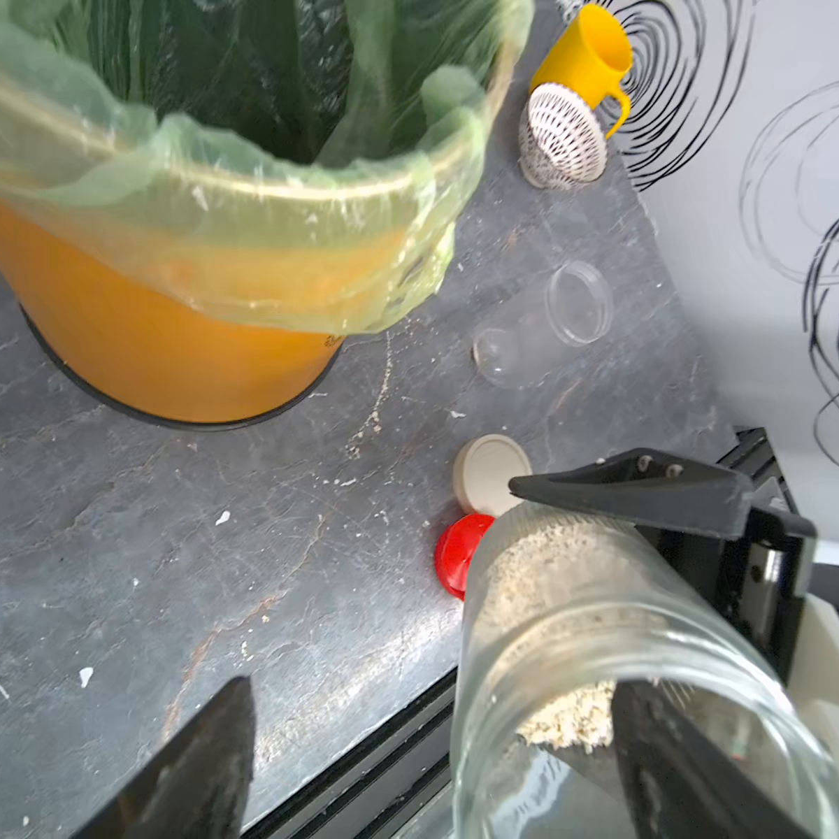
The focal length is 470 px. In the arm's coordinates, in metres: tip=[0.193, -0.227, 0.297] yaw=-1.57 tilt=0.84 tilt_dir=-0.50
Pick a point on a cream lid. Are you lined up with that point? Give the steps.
Cream lid: pixel (486, 472)
Spot straight below the gripper: (249, 589)
Offset right in the image ≈ 0.199 m
Offset up in the image ≈ 0.090 m
Image right, in the arm's axes = (cos(yaw), sin(yaw)) = (cos(-1.57), sin(-1.57)) = (0.001, -1.000)
Image up, in the arm's axes = (-sin(yaw), cos(yaw)) = (1.000, 0.001)
Move = offset right × image right + offset up × image up = 0.199 × (0.001, -1.000) + 0.090 × (1.000, 0.001) = (0.090, -0.199) m
New position = tip + move = (0.193, -0.227) + (0.090, -0.199) = (0.283, -0.426) m
Length of the move = √(0.090² + (-0.199)²) = 0.218 m
Lined up (within 0.02 m)? 0.218 ≥ 0.02, so no
